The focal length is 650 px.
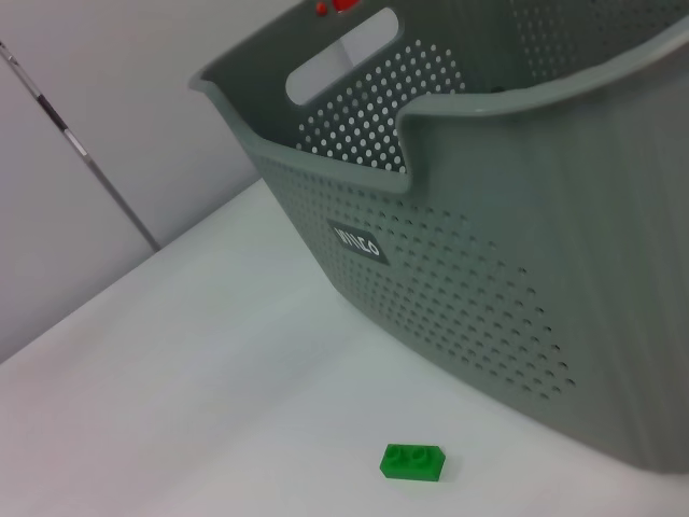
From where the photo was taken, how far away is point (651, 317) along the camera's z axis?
0.709ft

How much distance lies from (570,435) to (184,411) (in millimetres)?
292

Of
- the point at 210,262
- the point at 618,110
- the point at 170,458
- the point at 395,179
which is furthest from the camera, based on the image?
the point at 210,262

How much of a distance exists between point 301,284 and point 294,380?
116 millimetres

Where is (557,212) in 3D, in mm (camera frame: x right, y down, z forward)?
(64, -15, 202)

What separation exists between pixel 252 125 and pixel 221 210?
0.322 meters

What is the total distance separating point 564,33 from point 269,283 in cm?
31.3

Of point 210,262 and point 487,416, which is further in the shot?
point 210,262

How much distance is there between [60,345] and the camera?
69.2cm

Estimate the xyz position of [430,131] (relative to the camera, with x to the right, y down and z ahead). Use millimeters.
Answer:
(26, -42, 213)

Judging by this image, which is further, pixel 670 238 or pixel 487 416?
pixel 487 416

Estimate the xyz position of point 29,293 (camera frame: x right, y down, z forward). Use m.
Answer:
(-0.366, 0.036, 0.750)

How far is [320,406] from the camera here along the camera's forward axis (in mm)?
423

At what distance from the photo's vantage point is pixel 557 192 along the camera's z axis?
0.196 m

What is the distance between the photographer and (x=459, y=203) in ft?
0.776

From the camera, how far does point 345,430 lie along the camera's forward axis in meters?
0.396

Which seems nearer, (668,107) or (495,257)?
(668,107)

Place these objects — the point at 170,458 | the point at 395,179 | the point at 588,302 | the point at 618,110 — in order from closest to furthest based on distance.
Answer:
the point at 618,110 < the point at 588,302 < the point at 395,179 < the point at 170,458

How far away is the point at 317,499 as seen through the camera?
0.365 metres

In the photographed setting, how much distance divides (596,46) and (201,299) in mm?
399

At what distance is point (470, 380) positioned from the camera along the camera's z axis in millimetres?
357

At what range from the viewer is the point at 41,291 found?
0.755m

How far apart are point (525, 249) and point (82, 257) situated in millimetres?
653
